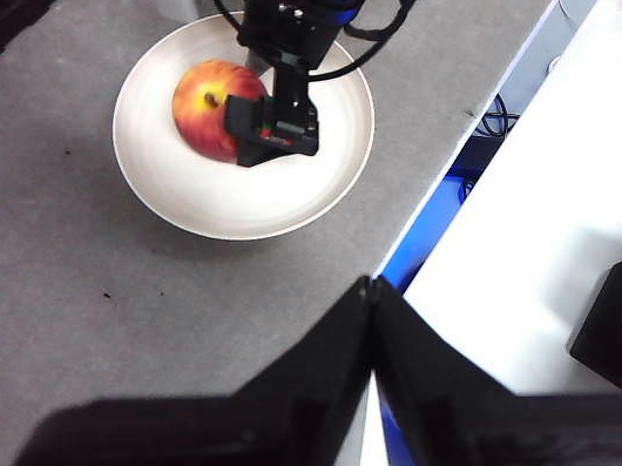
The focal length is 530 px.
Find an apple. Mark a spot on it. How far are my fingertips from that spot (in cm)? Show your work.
Where the fingertips would meet: at (375, 312), depth: about 12.3 cm
Apple: at (204, 108), depth: about 37.9 cm
Forward = object depth - fingertip depth = 37.9 - 12.3 = 25.6 cm
Right of the fingertips: about -11.9 cm
Down from the fingertips: about -8.4 cm
Distance = sqrt(forward^2 + right^2 + down^2) = sqrt(25.6^2 + (-11.9)^2 + (-8.4)^2) = 29.5 cm
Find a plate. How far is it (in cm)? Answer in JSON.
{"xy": [188, 202], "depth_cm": 40.5}
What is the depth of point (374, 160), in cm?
44.0
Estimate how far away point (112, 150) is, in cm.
42.6
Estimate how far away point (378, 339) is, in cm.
10.7
